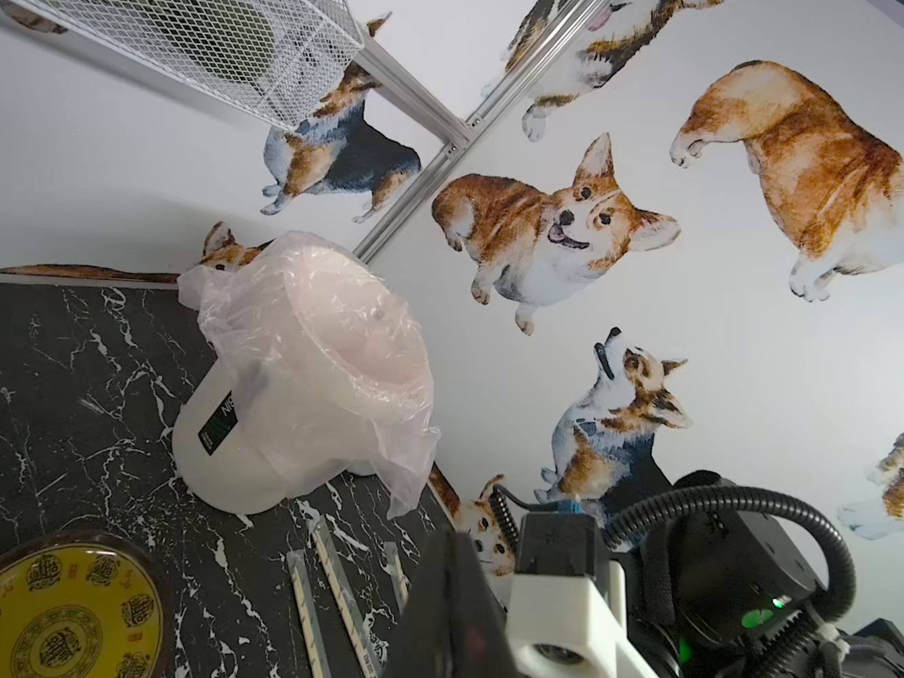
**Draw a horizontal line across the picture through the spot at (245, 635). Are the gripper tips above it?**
yes

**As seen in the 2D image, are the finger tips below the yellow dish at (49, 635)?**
no

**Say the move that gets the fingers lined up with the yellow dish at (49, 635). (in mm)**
299 mm to the left, then 271 mm down

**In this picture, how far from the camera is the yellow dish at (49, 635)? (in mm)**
approx. 336 mm

